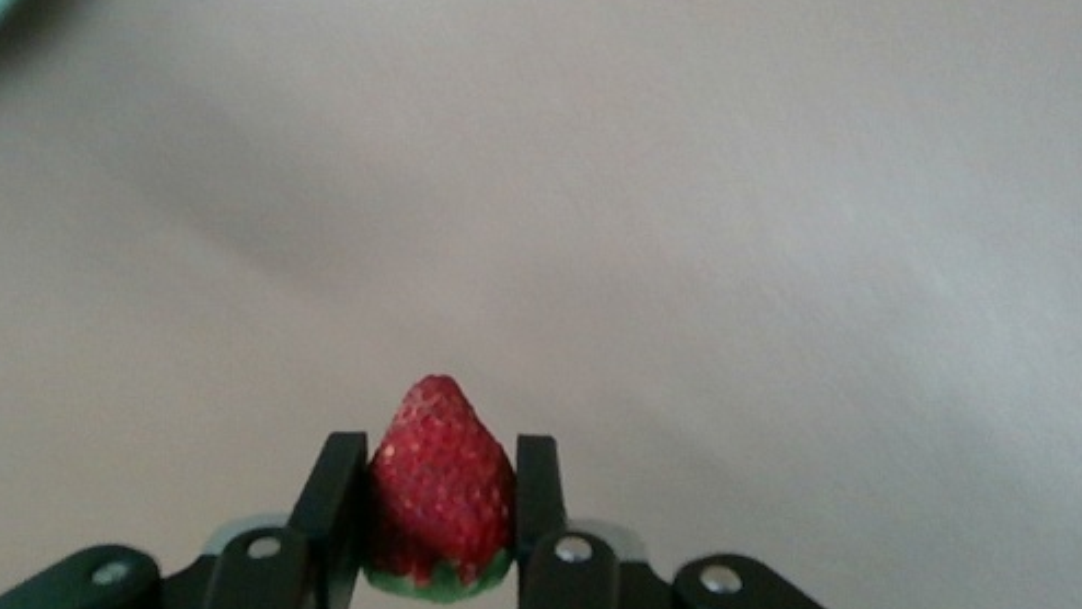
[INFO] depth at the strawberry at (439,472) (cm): 14
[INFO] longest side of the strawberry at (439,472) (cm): 4
